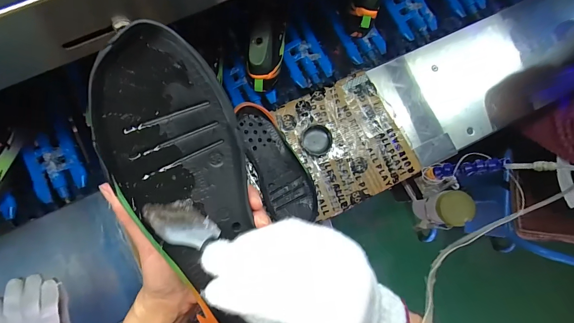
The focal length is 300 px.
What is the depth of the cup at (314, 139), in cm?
60.4
